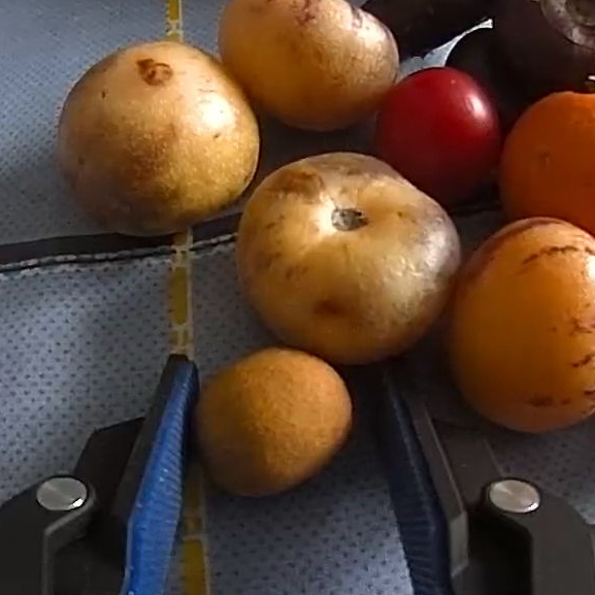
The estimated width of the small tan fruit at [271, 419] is 0.028 m.
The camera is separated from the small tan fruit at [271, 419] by 0.101 m.
